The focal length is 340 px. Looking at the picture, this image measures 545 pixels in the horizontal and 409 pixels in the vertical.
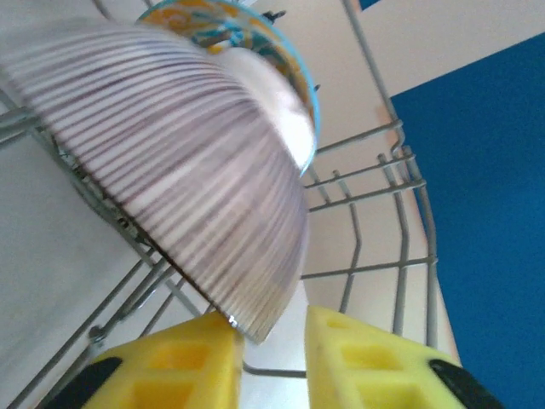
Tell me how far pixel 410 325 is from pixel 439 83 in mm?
271

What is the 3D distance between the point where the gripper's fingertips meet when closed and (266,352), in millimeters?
233

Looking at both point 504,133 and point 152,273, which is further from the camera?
point 504,133

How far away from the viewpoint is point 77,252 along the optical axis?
7.69 inches

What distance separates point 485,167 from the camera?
13.17 inches

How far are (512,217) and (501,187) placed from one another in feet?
0.101

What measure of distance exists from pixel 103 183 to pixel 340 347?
55mm

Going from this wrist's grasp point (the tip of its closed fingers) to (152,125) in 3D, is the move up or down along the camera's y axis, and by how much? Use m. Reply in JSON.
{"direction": "up", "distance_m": 0.048}

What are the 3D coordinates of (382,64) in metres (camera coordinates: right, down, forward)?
(0.128, -0.161, 0.382)

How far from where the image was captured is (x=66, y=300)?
18.5cm

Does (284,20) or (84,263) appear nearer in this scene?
(84,263)

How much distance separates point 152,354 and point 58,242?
0.512 feet

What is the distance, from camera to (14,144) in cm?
18.3

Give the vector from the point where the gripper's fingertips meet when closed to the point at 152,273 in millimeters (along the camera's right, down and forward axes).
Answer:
(-68, 5, 94)

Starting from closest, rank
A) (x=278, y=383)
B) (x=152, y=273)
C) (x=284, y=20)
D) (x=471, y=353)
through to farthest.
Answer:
1. (x=152, y=273)
2. (x=278, y=383)
3. (x=471, y=353)
4. (x=284, y=20)

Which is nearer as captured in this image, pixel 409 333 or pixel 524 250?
pixel 524 250

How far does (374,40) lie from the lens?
385 millimetres

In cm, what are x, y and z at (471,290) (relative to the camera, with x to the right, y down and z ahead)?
(21.1, 9.0, 34.9)

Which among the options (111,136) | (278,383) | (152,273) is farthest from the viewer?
(278,383)

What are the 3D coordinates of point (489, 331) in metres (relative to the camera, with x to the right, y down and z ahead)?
(0.226, 0.132, 0.343)

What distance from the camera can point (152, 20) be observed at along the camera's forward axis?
16.6cm

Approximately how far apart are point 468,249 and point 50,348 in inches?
14.46

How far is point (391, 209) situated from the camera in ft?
1.270

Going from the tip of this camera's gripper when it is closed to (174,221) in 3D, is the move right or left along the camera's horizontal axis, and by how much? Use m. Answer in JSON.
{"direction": "left", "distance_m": 0.018}

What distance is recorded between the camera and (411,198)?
0.375 metres

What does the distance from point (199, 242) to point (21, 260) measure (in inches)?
6.45

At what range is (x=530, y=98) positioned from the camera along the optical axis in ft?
1.021
